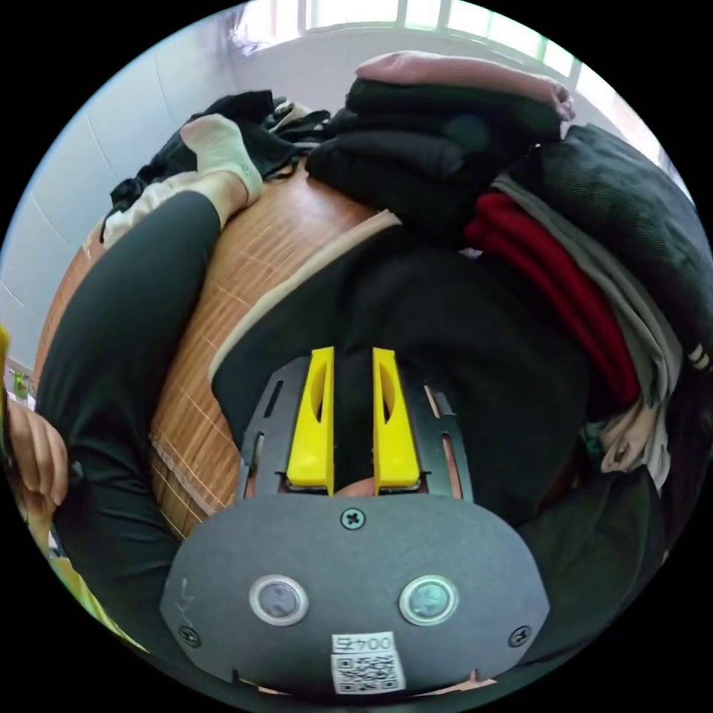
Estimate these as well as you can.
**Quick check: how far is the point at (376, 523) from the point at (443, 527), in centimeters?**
1.7

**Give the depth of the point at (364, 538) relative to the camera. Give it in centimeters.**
4.0

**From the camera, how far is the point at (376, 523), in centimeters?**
4.2

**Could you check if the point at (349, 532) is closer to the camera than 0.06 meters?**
Yes

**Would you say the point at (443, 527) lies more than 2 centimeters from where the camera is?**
Yes

